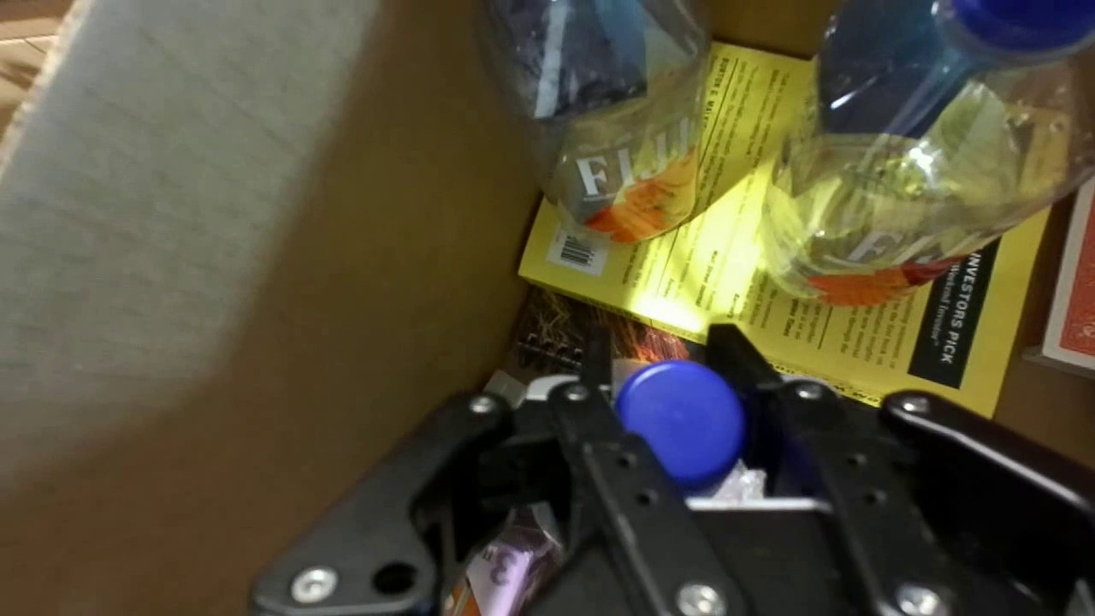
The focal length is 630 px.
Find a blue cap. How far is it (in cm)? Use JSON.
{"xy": [678, 405], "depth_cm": 15.3}
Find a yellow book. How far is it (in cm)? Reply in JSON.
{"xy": [682, 281], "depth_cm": 27.8}
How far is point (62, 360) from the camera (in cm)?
11.4
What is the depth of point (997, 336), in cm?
24.5
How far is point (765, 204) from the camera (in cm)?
26.0
